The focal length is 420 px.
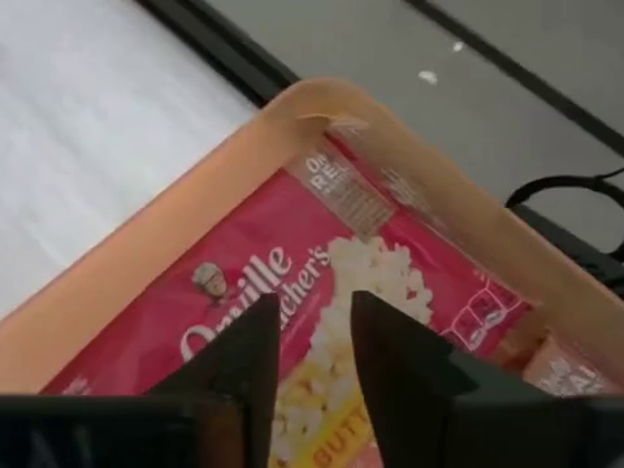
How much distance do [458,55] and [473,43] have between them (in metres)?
0.098

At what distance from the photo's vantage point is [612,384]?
0.500 feet

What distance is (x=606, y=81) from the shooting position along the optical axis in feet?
4.684

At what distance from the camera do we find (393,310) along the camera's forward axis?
0.094 m

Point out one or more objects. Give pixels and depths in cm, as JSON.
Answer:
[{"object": "tray", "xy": [180, 195], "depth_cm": 14.3}]

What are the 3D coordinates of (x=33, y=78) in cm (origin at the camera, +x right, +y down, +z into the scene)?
(-15.7, -8.7, 22.0)

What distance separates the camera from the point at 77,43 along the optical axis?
9.11 inches

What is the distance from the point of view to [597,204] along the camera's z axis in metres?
1.100

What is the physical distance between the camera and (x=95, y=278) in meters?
0.129

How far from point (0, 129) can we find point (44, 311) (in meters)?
0.143

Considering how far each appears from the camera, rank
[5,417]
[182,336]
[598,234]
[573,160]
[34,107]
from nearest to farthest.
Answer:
[5,417]
[182,336]
[34,107]
[598,234]
[573,160]

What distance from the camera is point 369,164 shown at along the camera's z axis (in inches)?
6.51

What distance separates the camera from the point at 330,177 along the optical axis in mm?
165

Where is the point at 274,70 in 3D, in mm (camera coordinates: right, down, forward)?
(-20, -87, 222)

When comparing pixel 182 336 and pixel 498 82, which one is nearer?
pixel 182 336

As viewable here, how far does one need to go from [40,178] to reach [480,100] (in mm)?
1310

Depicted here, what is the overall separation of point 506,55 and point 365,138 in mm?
1488
